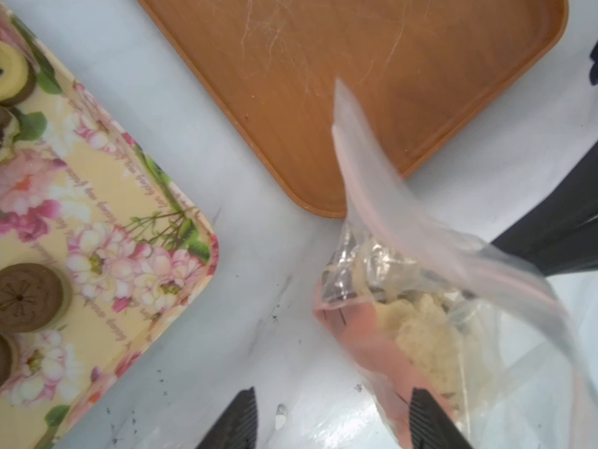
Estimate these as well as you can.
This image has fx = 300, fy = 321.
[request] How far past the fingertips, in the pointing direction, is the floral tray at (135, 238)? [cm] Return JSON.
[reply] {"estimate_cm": 8}
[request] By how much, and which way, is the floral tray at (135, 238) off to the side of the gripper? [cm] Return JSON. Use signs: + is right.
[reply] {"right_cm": -10}
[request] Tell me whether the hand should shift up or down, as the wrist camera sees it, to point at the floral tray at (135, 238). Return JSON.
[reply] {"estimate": "up"}
